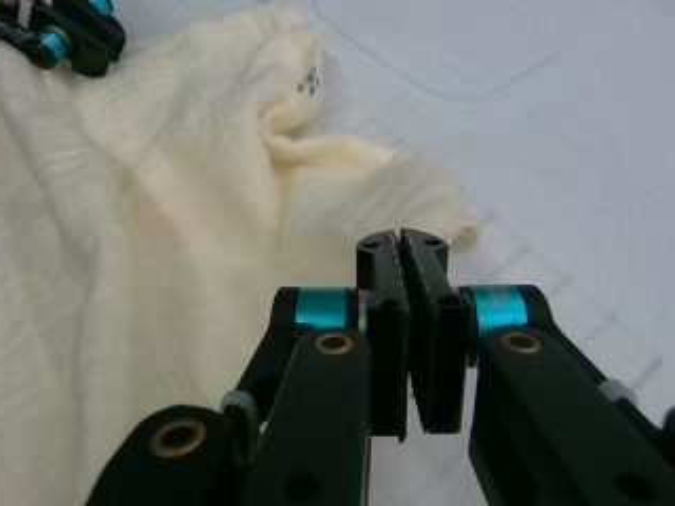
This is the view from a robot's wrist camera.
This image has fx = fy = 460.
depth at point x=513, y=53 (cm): 24.4
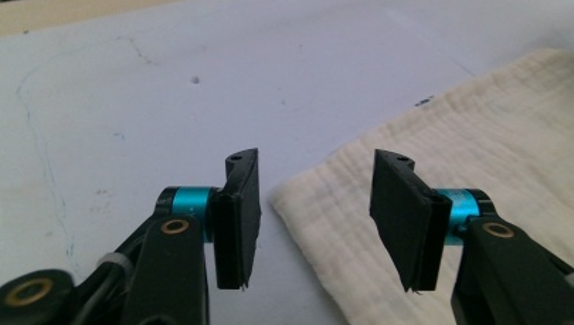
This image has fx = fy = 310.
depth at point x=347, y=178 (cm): 17.0
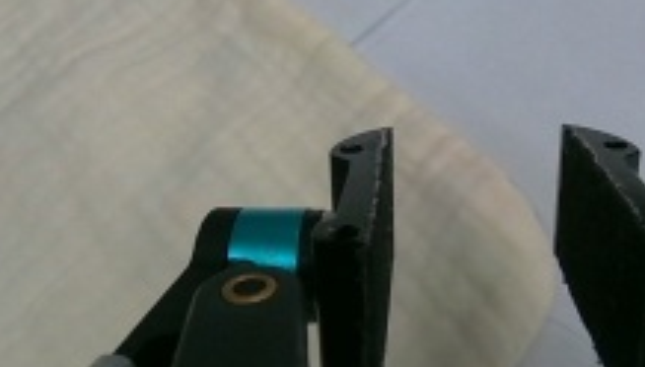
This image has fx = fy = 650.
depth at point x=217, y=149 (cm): 17.4
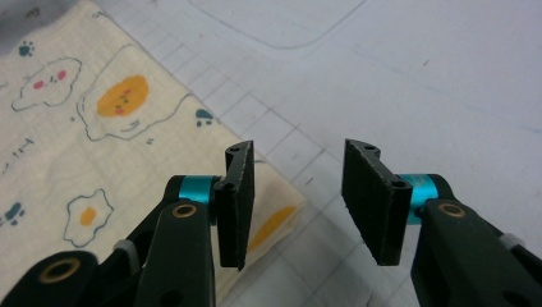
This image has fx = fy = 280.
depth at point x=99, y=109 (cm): 18.7
